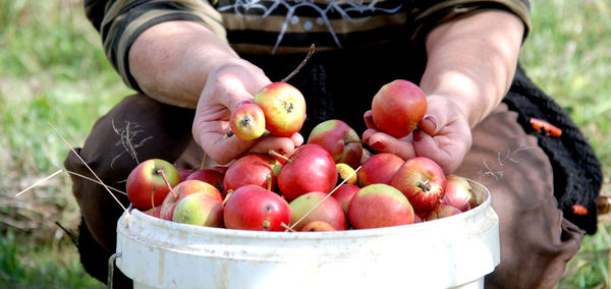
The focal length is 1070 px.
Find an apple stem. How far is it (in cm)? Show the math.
Position in the image: (300, 64)
Edges: (285, 81), (314, 46)
Size in the image = sqrt((314 - 285)^2 + (81 - 46)^2) = 45 px
True size: about 3.7 cm
Distance from the camera = focal length * true size / size in the image = 1070 * 3.7 / 45 = 88.0 cm
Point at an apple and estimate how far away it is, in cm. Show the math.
Position in the image: (256, 210)
Edges: (225, 207), (290, 214)
Size in the image = sqrt((290 - 225)^2 + (214 - 207)^2) = 65 px
True size: about 4.9 cm
Distance from the camera = focal length * true size / size in the image = 1070 * 4.9 / 65 = 80.7 cm
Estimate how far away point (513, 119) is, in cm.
113.3
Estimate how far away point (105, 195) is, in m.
1.10
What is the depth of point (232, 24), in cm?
118.1
